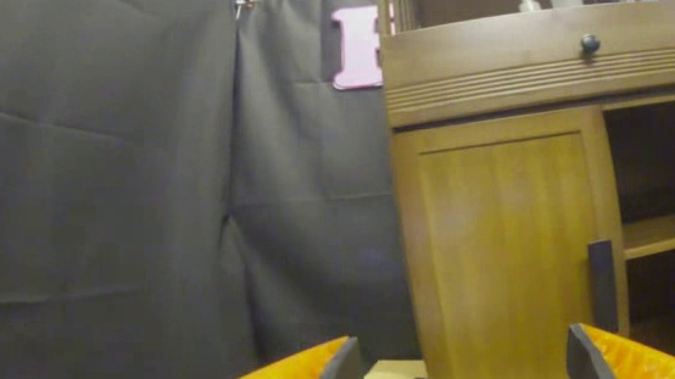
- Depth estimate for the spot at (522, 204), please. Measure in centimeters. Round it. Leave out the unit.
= 40
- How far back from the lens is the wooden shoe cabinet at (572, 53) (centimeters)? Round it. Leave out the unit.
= 38
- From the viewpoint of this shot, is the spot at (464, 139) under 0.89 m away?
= yes
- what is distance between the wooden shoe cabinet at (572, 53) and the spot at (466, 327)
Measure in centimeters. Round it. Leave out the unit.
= 41
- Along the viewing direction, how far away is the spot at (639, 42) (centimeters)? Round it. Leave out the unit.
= 35
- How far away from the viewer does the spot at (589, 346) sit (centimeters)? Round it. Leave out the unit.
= 11
